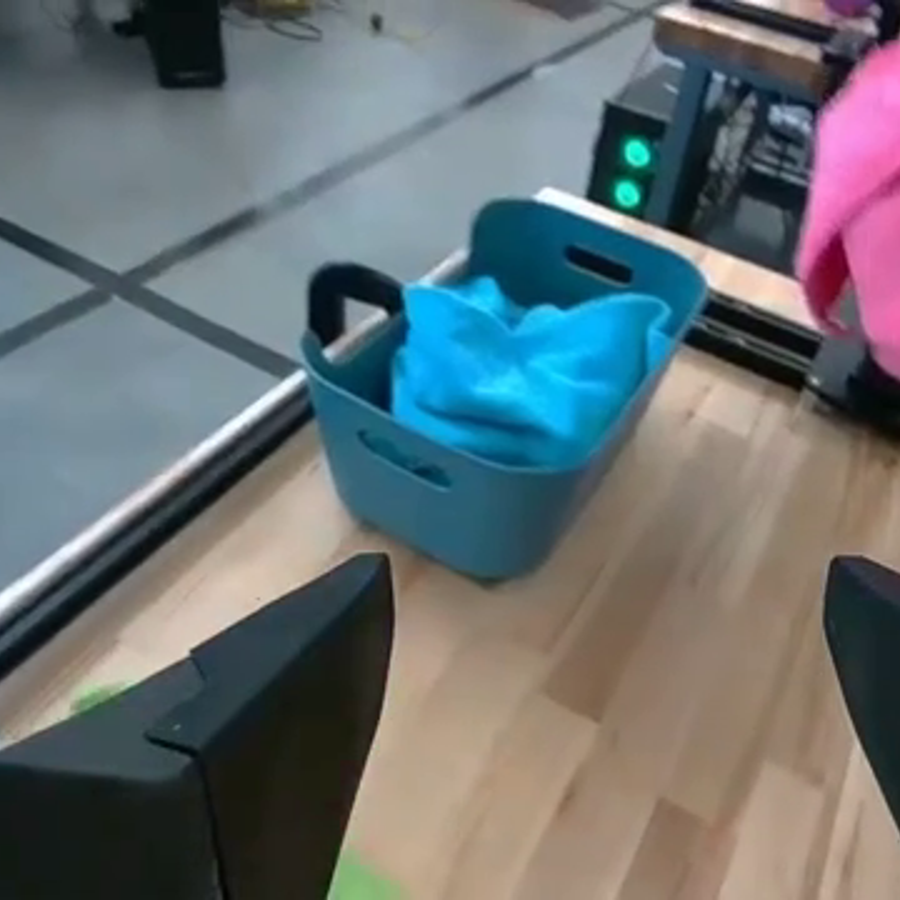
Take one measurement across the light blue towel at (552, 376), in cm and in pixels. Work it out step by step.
True size ≈ 16.6 cm
Endpoints: (395, 359), (643, 387)
Size in pixels = √((643 - 395)² + (387 - 359)²) = 250 px
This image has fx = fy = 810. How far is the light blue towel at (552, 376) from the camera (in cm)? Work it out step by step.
Depth = focal length × true size / size in pixels = 810 × 16.6 / 250 = 53.8 cm
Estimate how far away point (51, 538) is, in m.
1.49
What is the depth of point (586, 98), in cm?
359.8
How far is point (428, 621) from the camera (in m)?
0.48
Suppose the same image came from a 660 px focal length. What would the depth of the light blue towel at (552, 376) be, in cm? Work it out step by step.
Depth = focal length × true size / size in pixels = 660 × 16.6 / 250 = 43.8 cm
